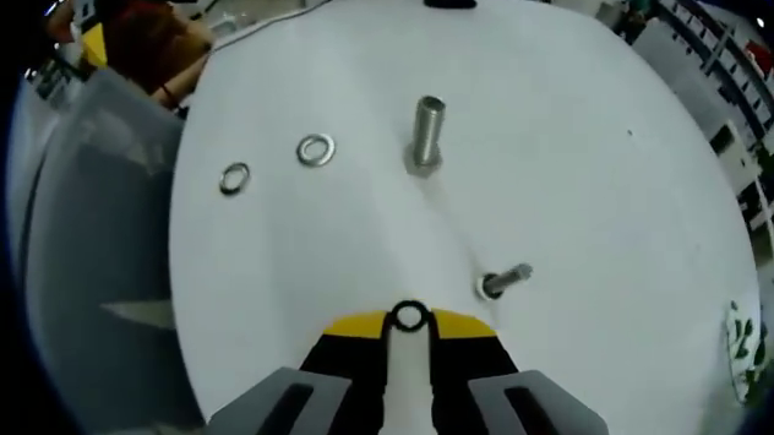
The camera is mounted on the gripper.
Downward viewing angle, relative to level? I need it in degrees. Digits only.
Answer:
66
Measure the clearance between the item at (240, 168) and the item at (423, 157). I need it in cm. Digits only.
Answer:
14.0
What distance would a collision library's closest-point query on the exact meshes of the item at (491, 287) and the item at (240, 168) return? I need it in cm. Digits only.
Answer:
20.2
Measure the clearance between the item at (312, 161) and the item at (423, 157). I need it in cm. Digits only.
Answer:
6.1
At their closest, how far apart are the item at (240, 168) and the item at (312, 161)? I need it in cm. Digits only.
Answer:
4.8
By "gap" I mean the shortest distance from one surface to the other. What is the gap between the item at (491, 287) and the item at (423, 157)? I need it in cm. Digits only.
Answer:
9.1
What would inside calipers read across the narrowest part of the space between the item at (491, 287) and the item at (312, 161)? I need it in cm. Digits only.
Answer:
15.2
